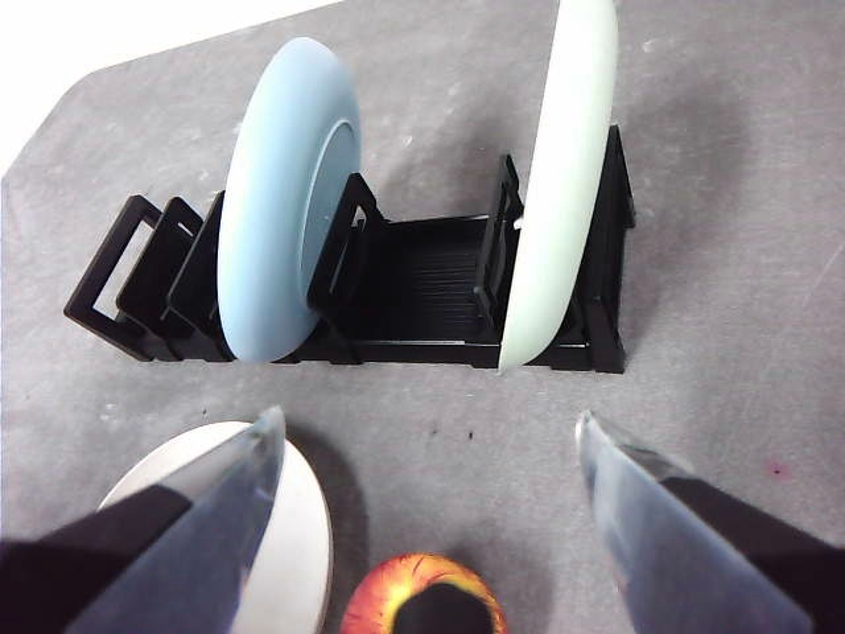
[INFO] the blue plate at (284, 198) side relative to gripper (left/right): left
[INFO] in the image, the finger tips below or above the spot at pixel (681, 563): above
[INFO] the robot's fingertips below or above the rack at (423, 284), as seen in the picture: below
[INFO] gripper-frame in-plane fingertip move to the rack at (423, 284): 0.01 m to the left and 0.06 m down
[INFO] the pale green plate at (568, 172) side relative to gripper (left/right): right
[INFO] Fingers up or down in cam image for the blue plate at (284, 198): up
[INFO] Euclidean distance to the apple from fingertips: 0.16 m
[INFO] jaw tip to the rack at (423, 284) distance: 0.30 m
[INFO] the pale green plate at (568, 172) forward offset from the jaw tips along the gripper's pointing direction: 0.11 m
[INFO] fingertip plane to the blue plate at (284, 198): 0.18 m
